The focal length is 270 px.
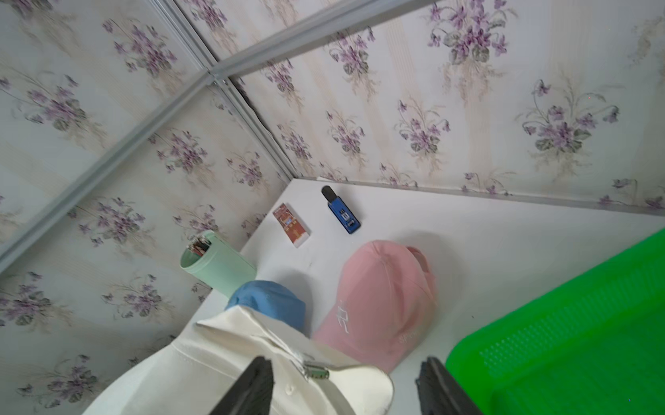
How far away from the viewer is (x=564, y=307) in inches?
11.90

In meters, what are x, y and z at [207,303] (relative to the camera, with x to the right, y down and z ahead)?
(-0.357, 0.259, 0.771)

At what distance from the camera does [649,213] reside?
0.396m

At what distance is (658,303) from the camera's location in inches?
12.63

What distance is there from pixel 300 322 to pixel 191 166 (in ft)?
1.732

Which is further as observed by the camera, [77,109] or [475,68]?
[77,109]

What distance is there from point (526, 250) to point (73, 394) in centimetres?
103.7

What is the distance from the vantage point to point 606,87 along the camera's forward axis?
355 millimetres

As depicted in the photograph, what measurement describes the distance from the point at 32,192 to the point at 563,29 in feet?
3.136

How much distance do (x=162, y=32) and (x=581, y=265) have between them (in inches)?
38.78

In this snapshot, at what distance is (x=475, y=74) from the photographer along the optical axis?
437 mm

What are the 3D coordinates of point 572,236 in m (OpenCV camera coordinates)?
(0.393, 0.045, 0.425)

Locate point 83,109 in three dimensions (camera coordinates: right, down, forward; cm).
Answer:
(-54.6, -19.9, 61.2)

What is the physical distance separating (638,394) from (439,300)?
241mm

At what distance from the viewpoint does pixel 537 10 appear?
1.128ft

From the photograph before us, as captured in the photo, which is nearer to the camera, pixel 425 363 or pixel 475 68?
pixel 425 363

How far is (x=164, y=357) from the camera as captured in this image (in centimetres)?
18.6

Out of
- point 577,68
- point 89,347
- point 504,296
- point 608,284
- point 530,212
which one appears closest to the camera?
point 608,284

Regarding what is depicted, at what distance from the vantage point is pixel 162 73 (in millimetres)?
706

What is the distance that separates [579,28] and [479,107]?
5.94 inches

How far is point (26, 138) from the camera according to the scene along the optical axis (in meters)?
0.559

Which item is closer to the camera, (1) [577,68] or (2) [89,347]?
(1) [577,68]

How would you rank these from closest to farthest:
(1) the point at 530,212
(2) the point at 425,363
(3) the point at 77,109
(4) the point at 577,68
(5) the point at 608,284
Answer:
(2) the point at 425,363, (5) the point at 608,284, (4) the point at 577,68, (1) the point at 530,212, (3) the point at 77,109
